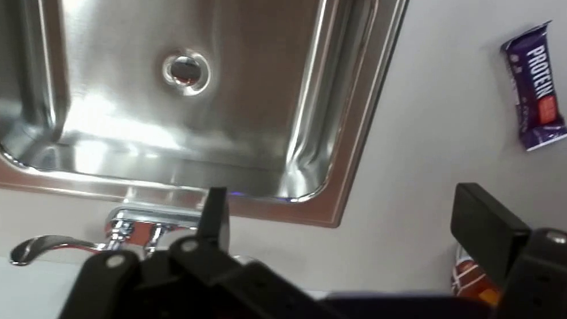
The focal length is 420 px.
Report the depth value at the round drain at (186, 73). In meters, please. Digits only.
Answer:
0.571
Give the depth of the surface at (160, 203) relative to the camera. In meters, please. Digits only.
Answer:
0.559
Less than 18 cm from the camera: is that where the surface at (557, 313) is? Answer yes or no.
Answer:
Yes
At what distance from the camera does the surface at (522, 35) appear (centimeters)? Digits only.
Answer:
44.1
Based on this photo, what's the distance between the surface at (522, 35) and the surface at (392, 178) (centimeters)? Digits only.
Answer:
21.2
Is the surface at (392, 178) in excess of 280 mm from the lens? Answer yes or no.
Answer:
Yes
